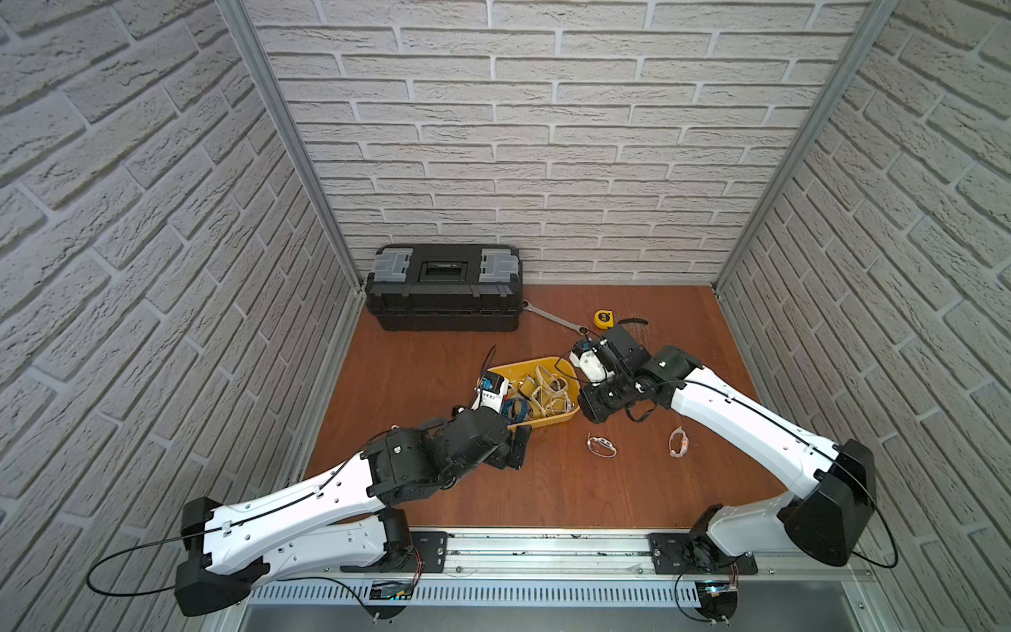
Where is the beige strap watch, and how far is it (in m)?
(552, 389), 0.954 m
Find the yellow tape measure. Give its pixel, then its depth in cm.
(603, 318), 111.0 cm
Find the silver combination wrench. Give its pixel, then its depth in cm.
(527, 305), 116.2 cm
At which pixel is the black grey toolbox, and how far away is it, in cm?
(425, 287), 97.8 cm
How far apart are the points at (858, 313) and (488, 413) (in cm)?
76.6
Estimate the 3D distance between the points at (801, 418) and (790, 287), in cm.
31.9
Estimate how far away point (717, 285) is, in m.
1.252
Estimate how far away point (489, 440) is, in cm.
48.5
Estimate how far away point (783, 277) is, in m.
0.981
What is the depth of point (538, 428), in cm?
92.2
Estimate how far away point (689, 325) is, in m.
1.132
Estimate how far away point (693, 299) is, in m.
1.205
